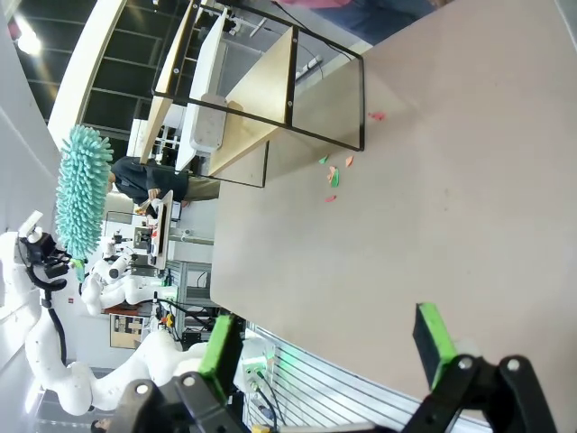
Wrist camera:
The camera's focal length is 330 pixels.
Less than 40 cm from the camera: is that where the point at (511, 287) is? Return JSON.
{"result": true}
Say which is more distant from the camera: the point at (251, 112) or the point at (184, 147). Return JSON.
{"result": "point at (184, 147)"}
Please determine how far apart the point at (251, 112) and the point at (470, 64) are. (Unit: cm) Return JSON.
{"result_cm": 40.9}
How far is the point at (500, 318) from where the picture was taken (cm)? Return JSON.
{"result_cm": 30.6}
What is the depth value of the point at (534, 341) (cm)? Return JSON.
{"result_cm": 26.2}
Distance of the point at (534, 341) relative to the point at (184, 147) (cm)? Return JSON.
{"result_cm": 212.0}
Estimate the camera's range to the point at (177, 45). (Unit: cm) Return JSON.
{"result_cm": 40.7}
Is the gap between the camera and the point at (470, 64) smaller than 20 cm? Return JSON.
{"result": false}
